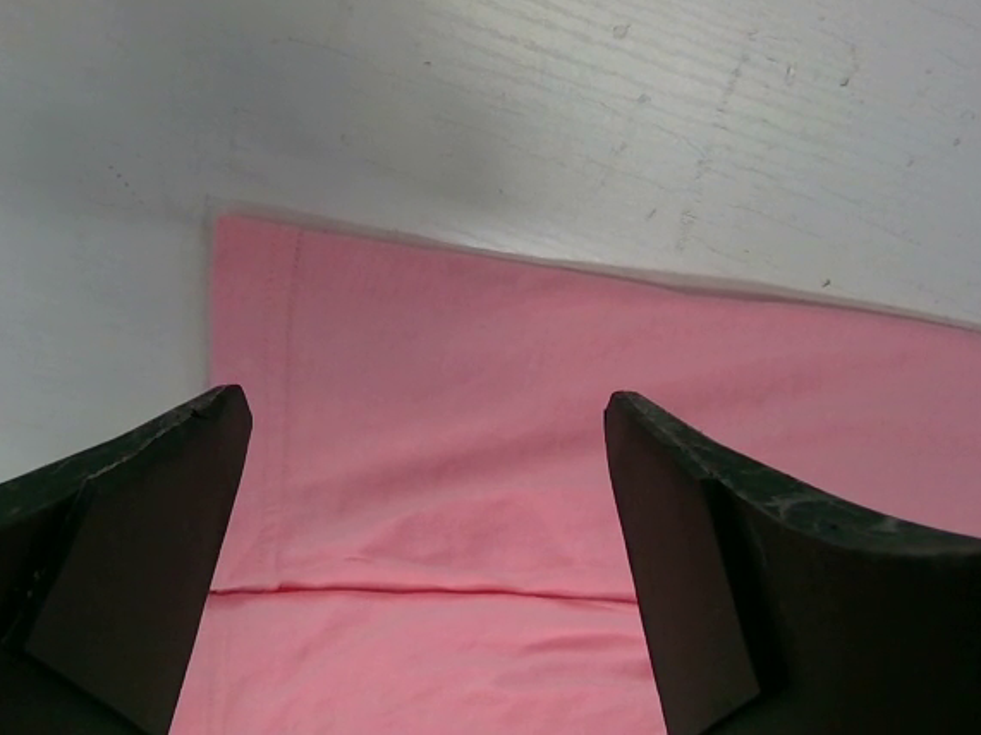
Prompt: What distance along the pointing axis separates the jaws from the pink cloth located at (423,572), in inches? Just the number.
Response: 0.3

